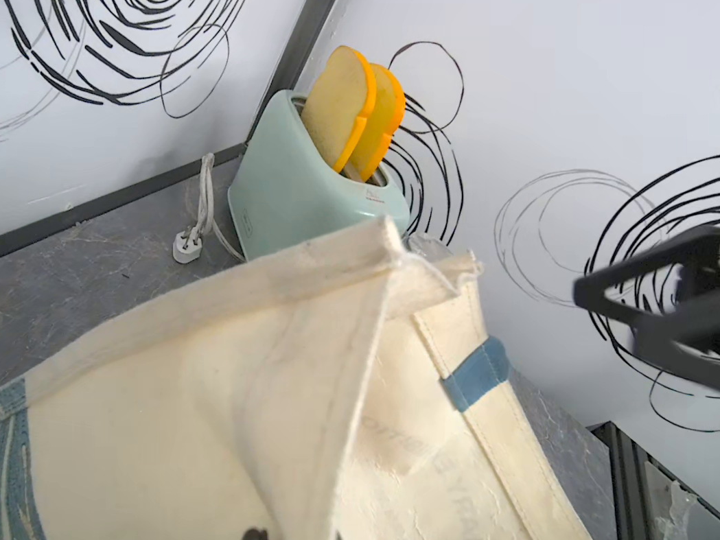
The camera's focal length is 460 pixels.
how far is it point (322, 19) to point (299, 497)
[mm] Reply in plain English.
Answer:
A string stretched from point (322, 19) to point (299, 497) would measure 735 millimetres.
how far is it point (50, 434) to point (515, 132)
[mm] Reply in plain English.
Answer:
A string stretched from point (50, 434) to point (515, 132) would measure 673 millimetres.
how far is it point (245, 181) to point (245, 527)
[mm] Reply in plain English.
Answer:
A string stretched from point (245, 181) to point (245, 527) would measure 498 millimetres.
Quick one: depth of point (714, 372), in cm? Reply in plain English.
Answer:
Seen from the camera, point (714, 372) lies at a depth of 21 centimetres.
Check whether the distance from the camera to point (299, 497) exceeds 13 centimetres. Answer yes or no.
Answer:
No
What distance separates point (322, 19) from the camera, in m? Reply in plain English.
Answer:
Point (322, 19) appears at a camera distance of 0.70 metres.
